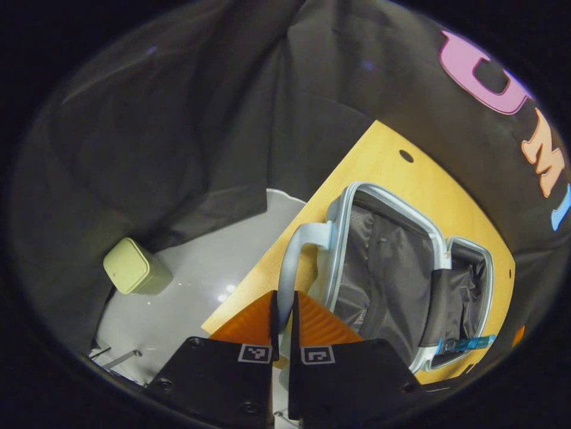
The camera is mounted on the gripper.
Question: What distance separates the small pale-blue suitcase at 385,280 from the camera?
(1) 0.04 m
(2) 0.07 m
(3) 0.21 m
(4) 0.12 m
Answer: (3) 0.21 m

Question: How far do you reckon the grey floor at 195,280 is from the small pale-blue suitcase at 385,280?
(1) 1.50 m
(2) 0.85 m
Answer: (2) 0.85 m

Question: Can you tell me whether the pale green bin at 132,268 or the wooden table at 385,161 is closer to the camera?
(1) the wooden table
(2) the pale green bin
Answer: (1) the wooden table

